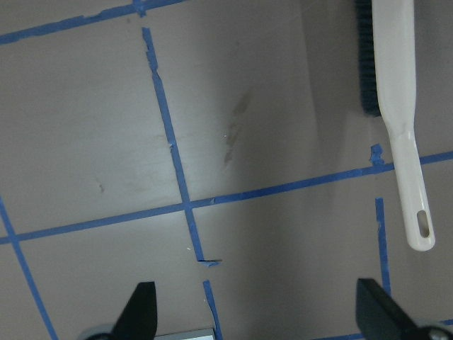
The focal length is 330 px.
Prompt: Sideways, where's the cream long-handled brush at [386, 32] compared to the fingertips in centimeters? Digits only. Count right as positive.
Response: 13.5

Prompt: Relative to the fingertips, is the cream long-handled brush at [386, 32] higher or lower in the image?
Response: higher

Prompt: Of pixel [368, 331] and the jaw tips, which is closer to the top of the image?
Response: the jaw tips

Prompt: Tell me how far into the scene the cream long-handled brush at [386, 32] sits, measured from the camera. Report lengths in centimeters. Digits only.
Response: 30.9

